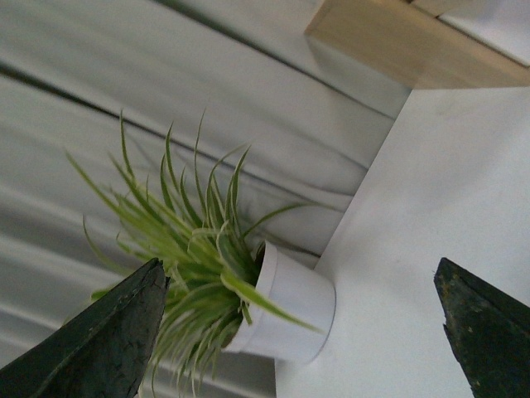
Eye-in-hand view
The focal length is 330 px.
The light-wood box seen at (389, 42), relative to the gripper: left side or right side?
Right
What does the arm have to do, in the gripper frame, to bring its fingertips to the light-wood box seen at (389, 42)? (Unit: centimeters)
Right 13.1 cm; up 3.9 cm; forward 33.1 cm
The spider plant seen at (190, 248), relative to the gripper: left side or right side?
Left
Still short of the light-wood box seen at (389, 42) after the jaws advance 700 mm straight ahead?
No
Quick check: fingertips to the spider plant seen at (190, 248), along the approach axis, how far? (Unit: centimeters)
Approximately 27.5 cm
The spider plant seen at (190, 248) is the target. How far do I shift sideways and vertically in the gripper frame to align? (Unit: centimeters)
Left 10.9 cm; down 20.6 cm
